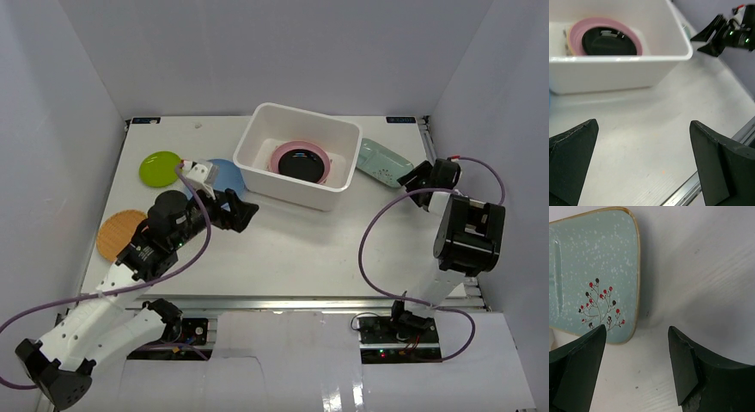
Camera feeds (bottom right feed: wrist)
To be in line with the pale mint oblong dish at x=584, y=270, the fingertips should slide 69mm to the left.
